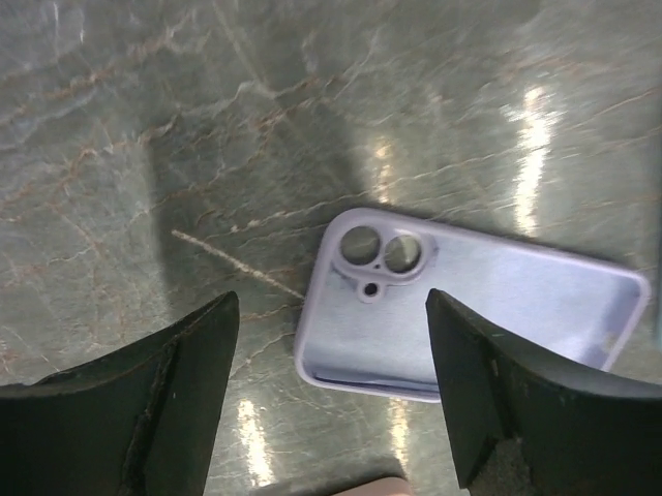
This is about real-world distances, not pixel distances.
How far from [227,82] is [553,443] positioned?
0.415ft

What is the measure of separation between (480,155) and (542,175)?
30 millimetres

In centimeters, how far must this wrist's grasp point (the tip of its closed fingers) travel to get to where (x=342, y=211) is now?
3.3

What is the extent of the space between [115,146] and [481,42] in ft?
0.415

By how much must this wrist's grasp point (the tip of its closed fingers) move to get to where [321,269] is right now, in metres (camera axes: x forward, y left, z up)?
(0.010, 0.005, 0.011)

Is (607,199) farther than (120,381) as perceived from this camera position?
Yes

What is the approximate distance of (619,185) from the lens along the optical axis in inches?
6.68

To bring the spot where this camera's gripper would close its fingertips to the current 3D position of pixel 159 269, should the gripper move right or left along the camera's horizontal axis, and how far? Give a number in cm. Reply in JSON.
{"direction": "left", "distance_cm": 6.3}

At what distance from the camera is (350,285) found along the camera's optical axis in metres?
0.164

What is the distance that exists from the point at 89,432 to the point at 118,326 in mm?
103

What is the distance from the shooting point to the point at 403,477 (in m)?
0.214

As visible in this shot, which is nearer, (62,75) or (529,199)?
(62,75)

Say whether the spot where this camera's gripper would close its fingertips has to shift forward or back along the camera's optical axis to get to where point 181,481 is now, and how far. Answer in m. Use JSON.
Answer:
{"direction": "back", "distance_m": 0.054}

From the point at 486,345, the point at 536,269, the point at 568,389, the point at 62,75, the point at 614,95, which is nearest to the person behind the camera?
the point at 568,389

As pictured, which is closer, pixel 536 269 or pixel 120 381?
pixel 120 381

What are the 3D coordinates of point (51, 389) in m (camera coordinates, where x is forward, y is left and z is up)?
(0.064, 0.045, -0.022)

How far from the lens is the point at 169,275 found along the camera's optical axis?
149mm

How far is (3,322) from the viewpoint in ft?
0.472

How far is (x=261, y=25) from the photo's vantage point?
124mm

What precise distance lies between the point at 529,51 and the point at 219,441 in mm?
202

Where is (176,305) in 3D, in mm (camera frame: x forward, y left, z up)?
(154, 61, -21)

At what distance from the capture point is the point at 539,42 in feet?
0.463

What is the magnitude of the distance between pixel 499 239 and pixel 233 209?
0.353 feet

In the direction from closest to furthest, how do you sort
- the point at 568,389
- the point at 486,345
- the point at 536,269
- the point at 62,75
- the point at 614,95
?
the point at 568,389, the point at 486,345, the point at 62,75, the point at 614,95, the point at 536,269

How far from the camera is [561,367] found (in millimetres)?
80

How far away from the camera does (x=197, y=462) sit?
0.347ft

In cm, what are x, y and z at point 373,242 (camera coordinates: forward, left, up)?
(15.9, -1.4, 0.3)
